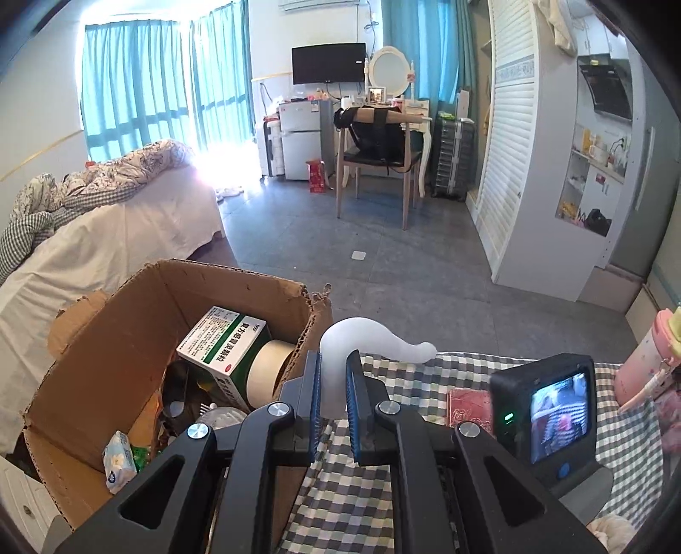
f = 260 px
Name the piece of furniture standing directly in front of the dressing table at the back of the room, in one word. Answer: Chair
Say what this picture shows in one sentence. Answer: A gripper holds a curved white object next to an open cardboard box in a lived-in room with a bed, a dressing table and a kitchen area.
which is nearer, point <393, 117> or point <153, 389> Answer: Point <153, 389>
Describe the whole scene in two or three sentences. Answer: A gripper holds a curved white object above a black-and-white checked cloth, beside an open cardboard box with a medicine carton, a roll of tape and other small items in it. A bed with rumpled bedding is on the left, and a dressing table with a round mirror, a chair, a small fridge and a suitcase are at the back. Blue-green curtains hang over the bright windows, and a kitchen area is visible on the right.
